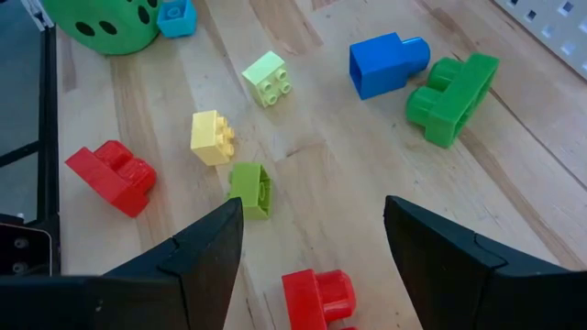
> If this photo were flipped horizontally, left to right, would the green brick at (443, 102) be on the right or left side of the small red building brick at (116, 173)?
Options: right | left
left
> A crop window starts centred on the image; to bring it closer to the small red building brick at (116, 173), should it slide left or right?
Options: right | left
left
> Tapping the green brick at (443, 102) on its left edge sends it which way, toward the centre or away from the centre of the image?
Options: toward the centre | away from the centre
away from the centre
